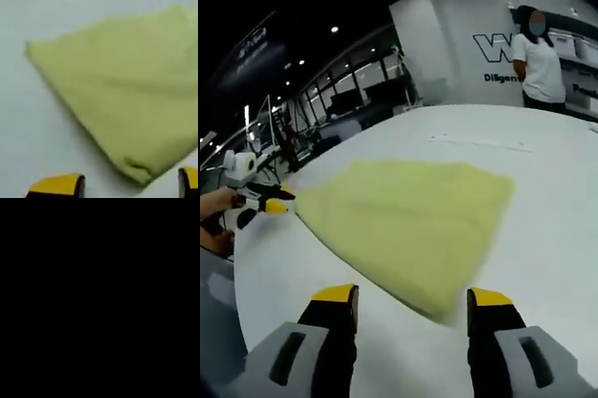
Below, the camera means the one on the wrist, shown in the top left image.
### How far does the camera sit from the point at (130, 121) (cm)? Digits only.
17.5

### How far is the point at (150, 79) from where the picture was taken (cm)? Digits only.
21.5

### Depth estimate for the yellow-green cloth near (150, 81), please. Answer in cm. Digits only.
21.3

